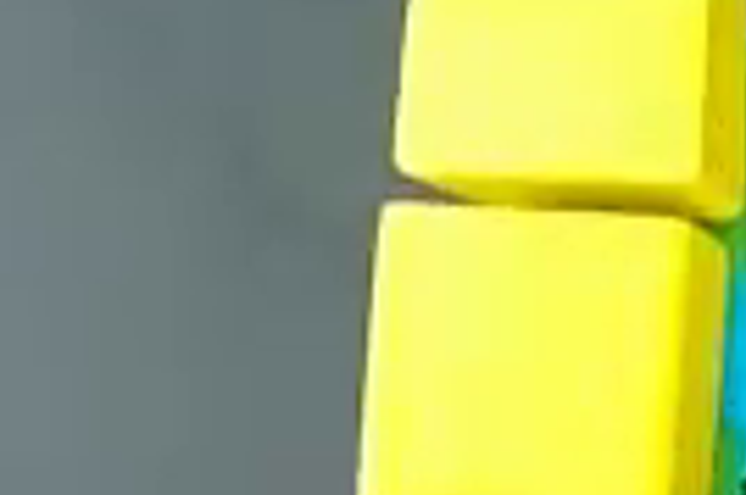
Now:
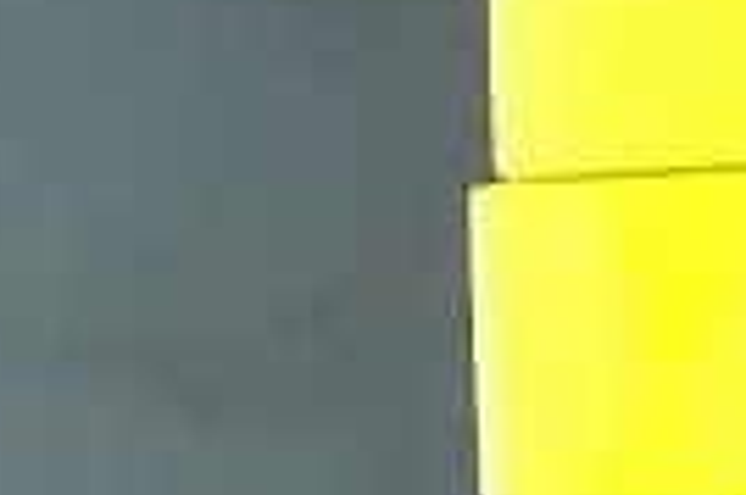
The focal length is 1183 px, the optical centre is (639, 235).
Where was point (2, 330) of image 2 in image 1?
[72, 290]
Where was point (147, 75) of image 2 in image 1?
[213, 52]
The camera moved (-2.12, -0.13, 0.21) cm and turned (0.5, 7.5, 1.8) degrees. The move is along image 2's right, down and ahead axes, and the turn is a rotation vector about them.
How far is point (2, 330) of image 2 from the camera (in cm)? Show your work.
Match in image 1: (72, 290)
Lens distortion: too large to triangulate
Depth: about 20.3 cm
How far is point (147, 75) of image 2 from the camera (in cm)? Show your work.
Match in image 1: (213, 52)
Lens distortion: too large to triangulate
Depth: about 20.5 cm
